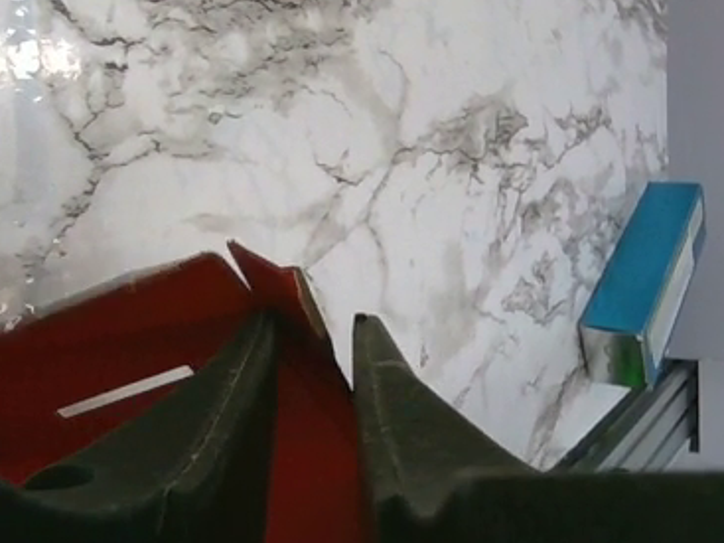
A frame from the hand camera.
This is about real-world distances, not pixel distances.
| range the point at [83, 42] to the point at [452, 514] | 19 cm |
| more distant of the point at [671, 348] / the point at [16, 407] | the point at [671, 348] |
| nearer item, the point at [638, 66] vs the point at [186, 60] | the point at [186, 60] |
